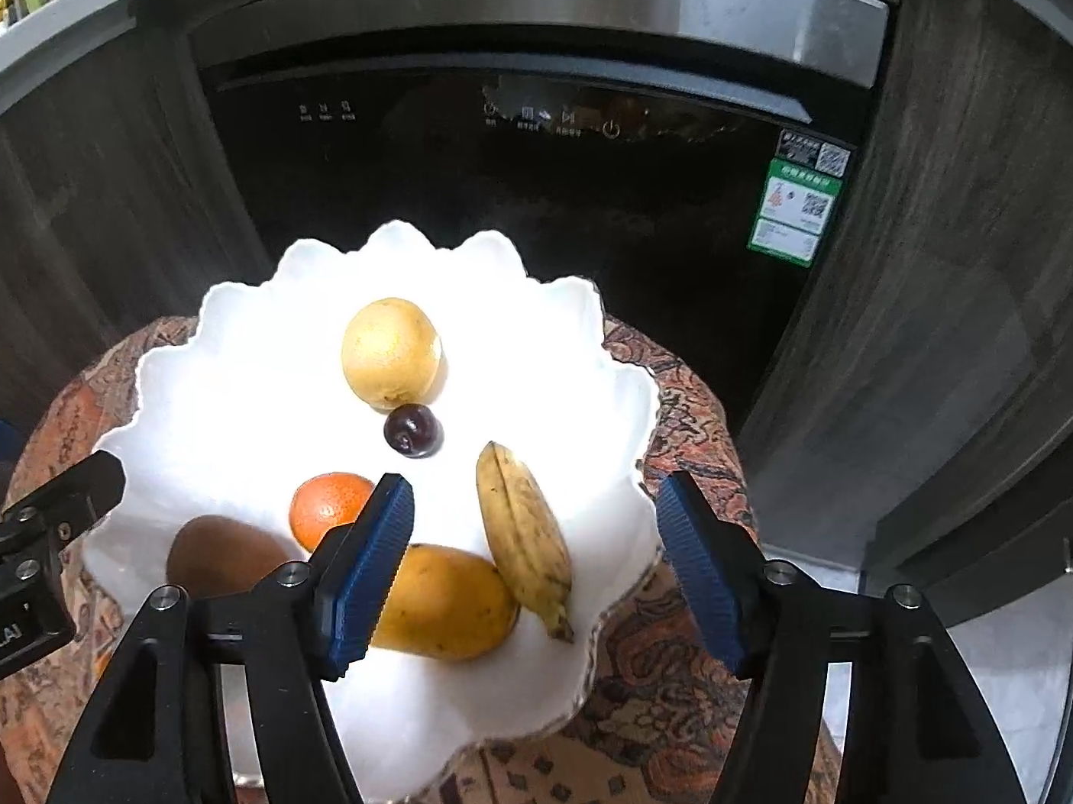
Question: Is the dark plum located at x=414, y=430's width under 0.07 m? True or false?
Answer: True

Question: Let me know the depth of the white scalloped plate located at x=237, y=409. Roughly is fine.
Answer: 24 cm

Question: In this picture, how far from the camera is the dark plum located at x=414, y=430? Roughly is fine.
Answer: 22 cm

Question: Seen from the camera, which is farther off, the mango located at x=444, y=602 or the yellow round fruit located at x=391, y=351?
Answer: The yellow round fruit

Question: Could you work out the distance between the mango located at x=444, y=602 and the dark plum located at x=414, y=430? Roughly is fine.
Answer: 9 cm

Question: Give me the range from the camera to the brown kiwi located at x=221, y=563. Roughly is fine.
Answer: 15 cm

